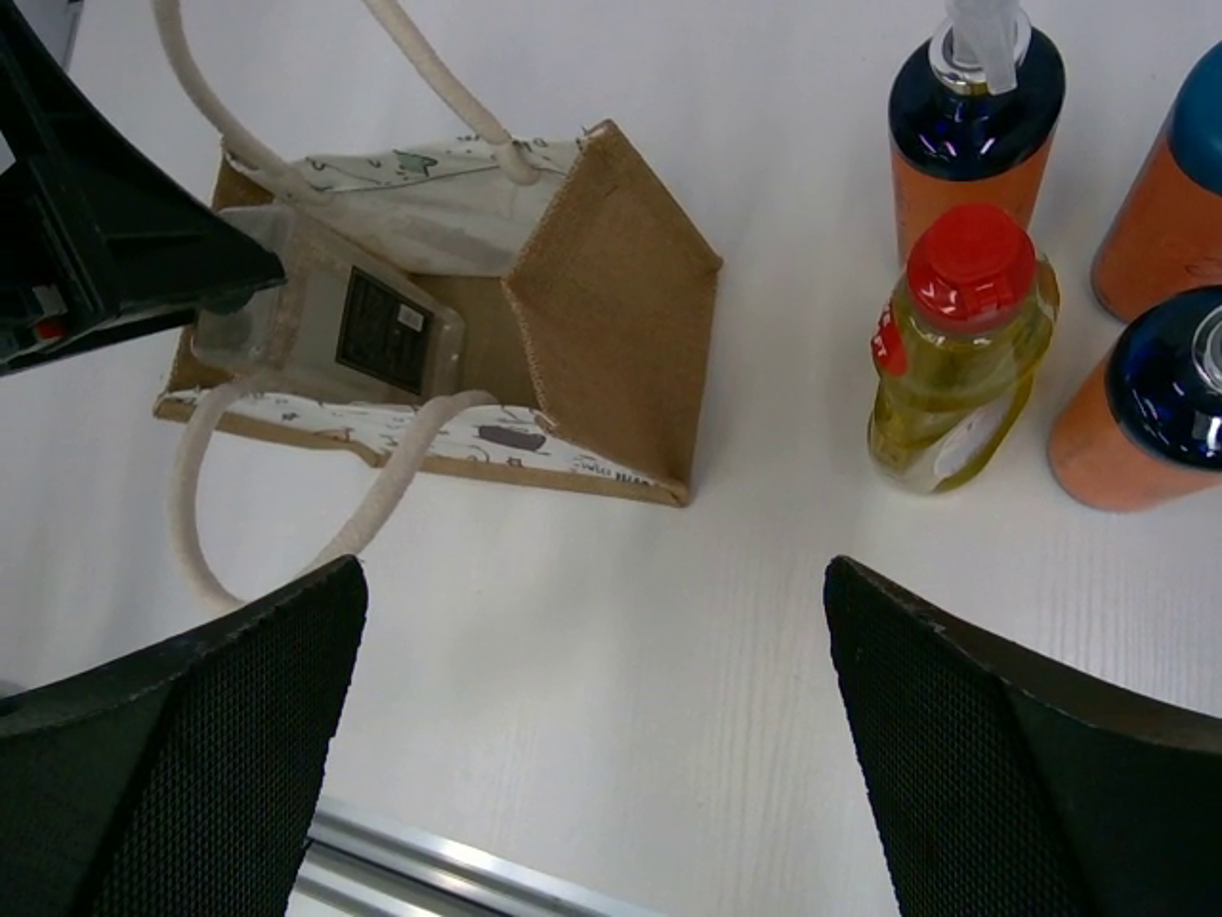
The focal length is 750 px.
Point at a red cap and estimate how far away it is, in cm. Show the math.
Pixel: (974, 258)
Edges: (927, 229), (1013, 314)
Size in pixels = sqrt((1013 - 927)**2 + (314 - 229)**2) = 121 px
True size ~ 2.9 cm
Depth = focal length * true size / size in pixels = 750 * 2.9 / 121 = 18.0 cm
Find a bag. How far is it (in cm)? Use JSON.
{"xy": [579, 276], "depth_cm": 30.9}
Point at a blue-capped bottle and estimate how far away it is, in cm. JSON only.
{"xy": [982, 134], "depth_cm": 24.2}
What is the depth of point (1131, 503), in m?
0.30
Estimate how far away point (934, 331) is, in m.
0.20
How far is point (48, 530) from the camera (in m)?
0.61
